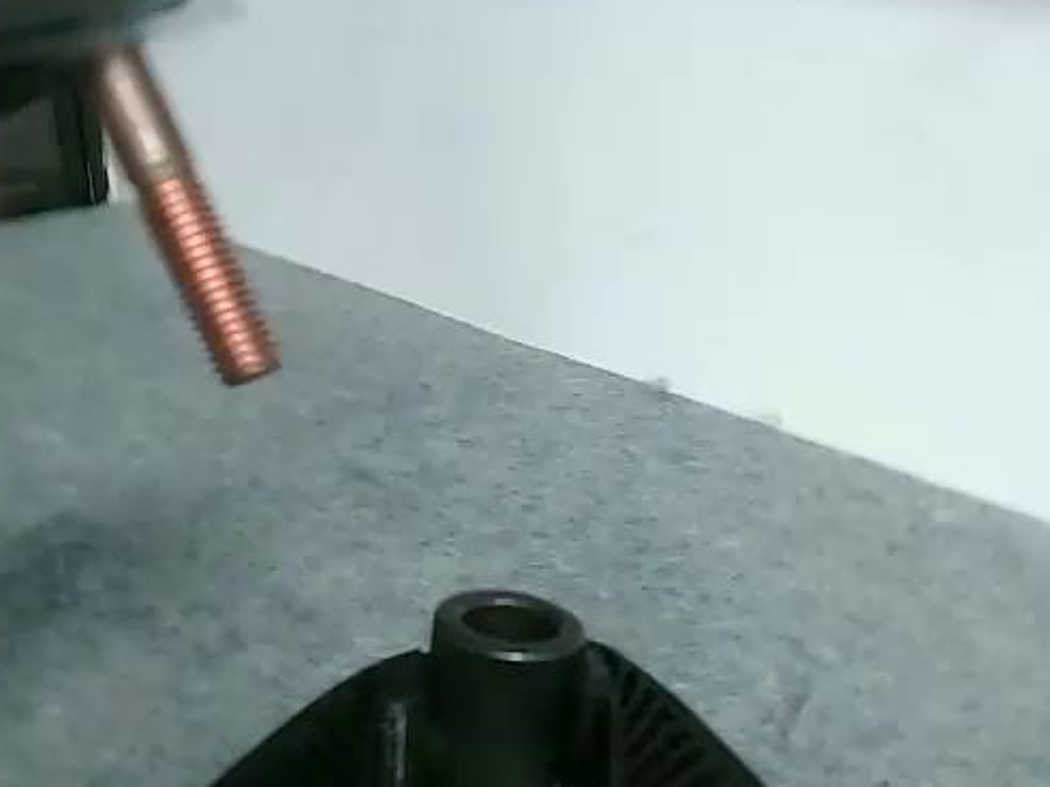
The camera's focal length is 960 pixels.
**Question:** The copper bolt @ <140, 122> — depth? Roughly is fine. Write numbers in words.
**Answer:** thirteen centimetres

**Question:** How long is the copper bolt @ <140, 122>, as best you can tell? Roughly is fine. Write numbers in words.
**Answer:** five centimetres

